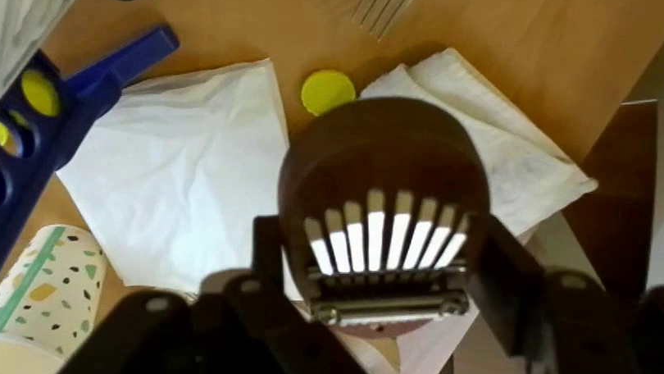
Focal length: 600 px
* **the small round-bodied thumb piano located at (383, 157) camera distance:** 13.7 cm
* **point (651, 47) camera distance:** 33.5 cm
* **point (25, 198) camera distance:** 24.9 cm
